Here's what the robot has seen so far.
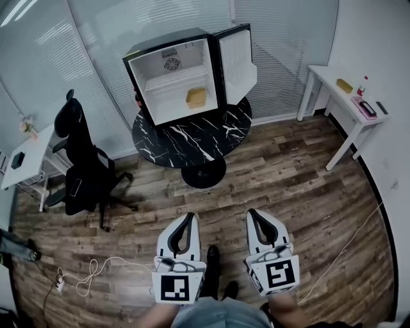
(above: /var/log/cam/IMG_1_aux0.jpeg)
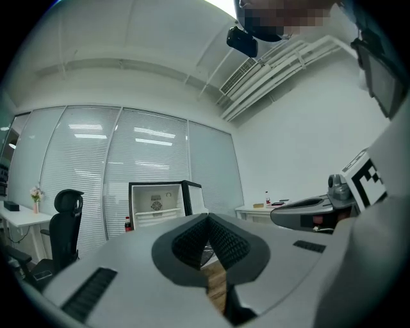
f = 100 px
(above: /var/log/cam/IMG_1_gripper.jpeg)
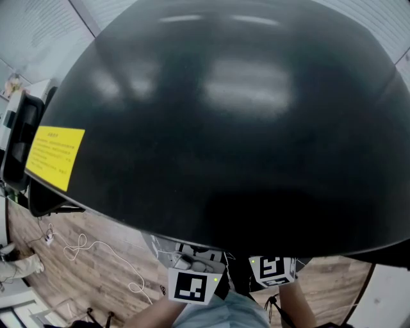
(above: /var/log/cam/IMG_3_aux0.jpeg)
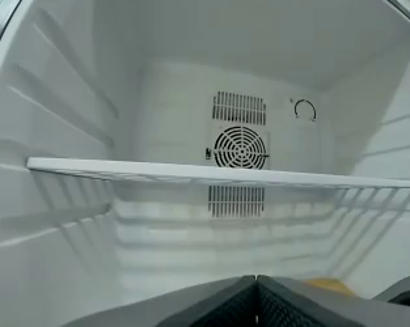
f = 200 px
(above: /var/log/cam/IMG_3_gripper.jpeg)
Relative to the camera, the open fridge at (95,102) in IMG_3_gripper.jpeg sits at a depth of 0.19 m.
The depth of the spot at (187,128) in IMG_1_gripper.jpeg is 1.49 m.
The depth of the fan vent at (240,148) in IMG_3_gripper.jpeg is 0.31 m.
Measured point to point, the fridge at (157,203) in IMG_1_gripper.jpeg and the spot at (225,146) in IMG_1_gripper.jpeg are 1.49 m apart.
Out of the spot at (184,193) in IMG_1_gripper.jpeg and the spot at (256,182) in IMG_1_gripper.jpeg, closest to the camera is the spot at (184,193) in IMG_1_gripper.jpeg.
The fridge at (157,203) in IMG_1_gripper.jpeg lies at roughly 0.81 m from the camera.
